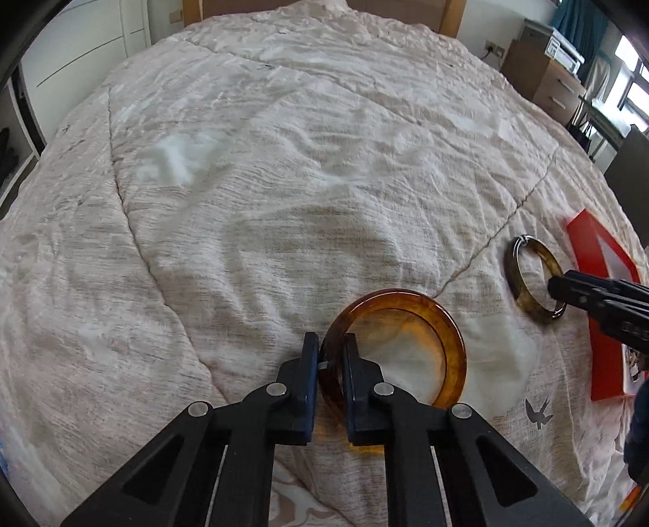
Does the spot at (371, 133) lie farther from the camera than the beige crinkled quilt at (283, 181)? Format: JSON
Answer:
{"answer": true}
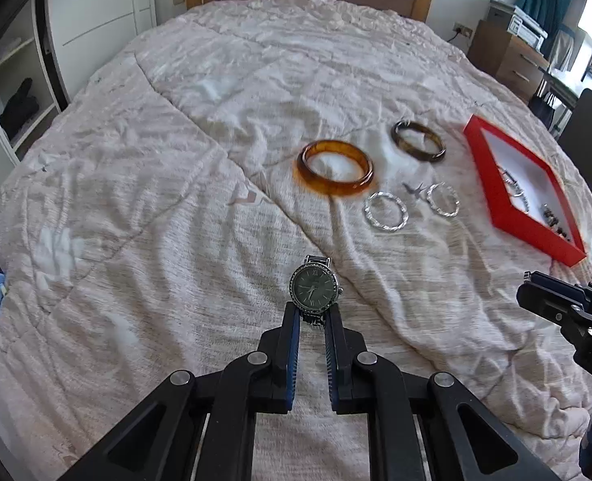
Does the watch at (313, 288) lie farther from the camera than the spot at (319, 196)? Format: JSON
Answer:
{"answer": false}
